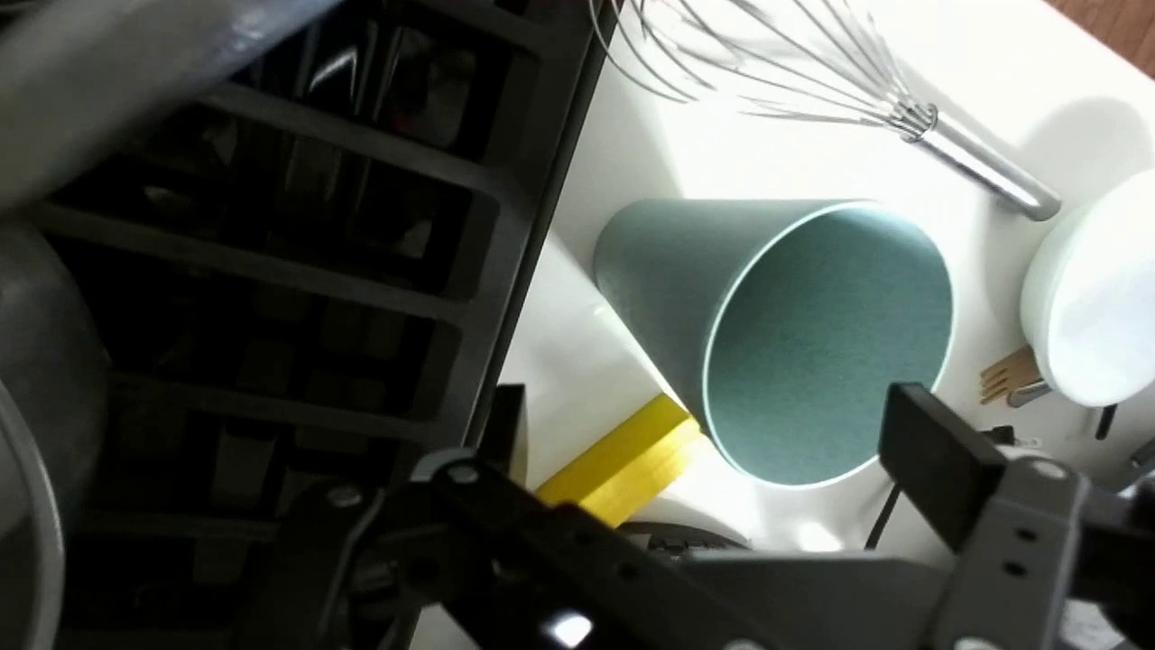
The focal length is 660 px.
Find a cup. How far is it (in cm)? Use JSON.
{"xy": [780, 299], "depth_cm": 27.0}
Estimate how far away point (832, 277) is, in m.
0.241
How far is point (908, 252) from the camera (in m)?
0.202
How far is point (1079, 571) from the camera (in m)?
0.115
